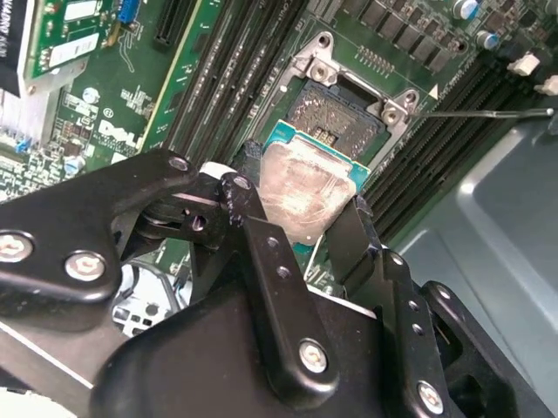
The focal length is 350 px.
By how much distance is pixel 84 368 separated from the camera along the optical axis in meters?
0.053

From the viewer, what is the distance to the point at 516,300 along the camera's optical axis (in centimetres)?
15.7

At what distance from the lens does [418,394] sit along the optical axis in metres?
0.067

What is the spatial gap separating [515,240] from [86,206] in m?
0.190

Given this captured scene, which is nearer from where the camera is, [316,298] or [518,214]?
[316,298]

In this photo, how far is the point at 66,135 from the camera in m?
0.194

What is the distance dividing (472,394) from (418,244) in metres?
0.146

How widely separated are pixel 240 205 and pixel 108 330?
0.165 ft

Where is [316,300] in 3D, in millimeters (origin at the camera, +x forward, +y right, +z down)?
(86, 10, 23)

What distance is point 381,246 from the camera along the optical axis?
12.7cm

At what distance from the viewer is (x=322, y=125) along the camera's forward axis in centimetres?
19.0

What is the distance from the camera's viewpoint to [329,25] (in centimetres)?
16.5

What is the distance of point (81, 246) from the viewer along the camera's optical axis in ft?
0.205

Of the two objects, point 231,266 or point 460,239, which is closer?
point 231,266

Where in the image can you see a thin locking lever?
(492, 114)

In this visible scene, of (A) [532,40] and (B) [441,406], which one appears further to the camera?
(A) [532,40]

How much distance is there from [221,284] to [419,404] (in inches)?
2.08

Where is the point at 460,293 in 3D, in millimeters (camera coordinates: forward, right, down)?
(184, 98, 46)
